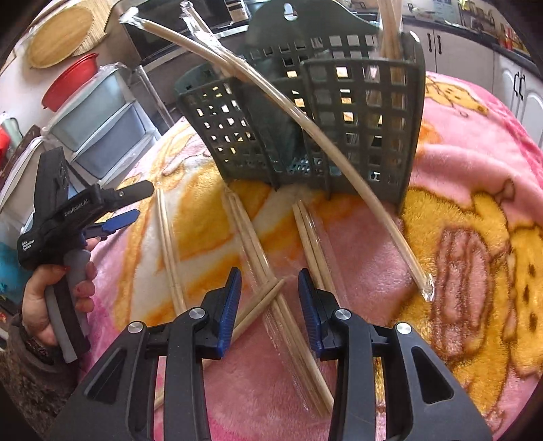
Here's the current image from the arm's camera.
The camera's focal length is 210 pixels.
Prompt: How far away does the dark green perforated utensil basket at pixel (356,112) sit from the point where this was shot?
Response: approximately 9.6 centimeters

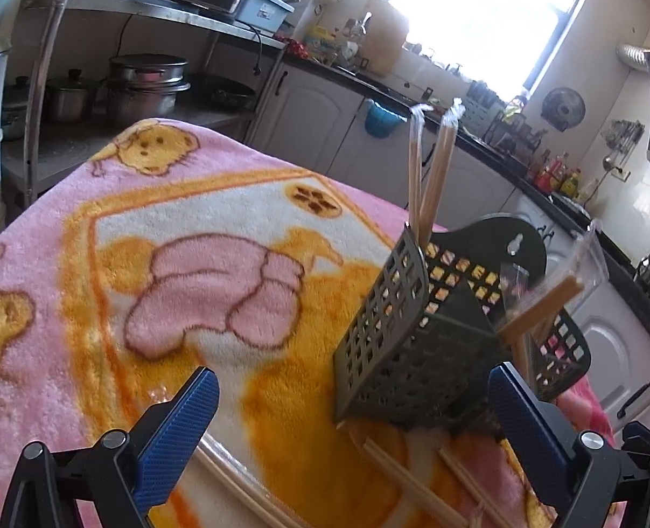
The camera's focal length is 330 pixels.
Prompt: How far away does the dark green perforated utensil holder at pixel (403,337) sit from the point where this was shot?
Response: approximately 16.7 centimeters

